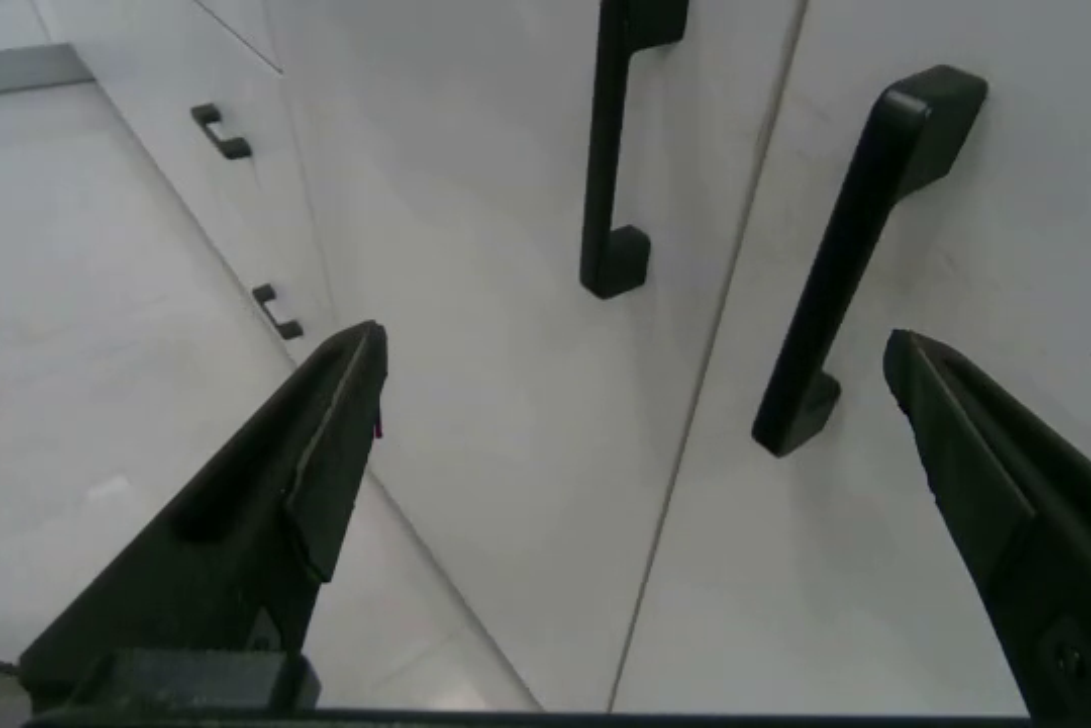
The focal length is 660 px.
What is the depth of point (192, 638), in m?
0.065
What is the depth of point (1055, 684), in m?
0.078
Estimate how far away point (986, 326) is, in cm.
14.4
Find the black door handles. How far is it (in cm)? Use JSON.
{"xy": [857, 253], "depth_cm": 13.1}
